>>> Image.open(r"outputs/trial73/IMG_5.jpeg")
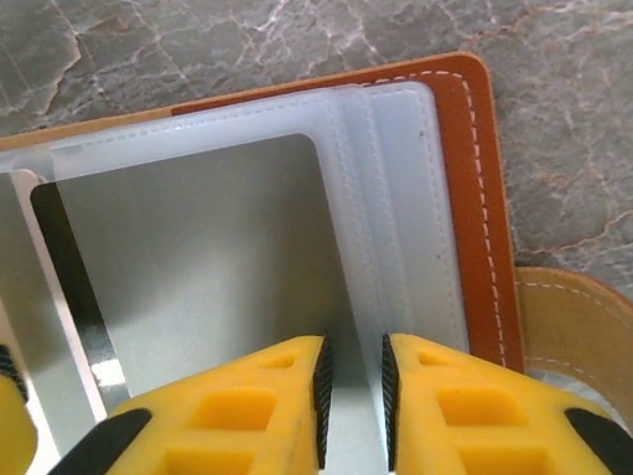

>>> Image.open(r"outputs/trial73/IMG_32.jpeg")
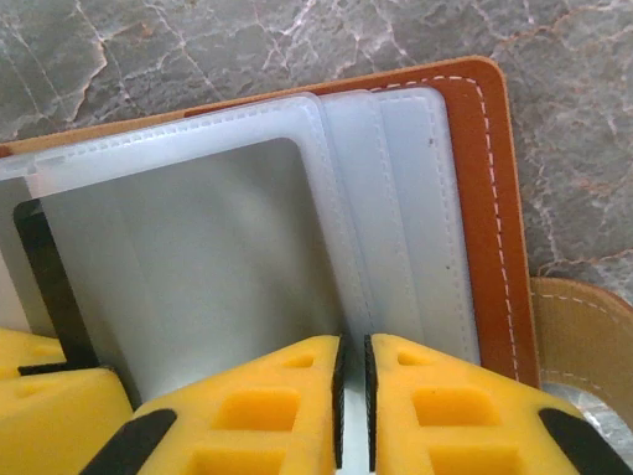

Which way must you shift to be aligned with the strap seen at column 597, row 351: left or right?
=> Right.
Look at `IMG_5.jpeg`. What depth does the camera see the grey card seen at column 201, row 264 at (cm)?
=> 9.2 centimetres.
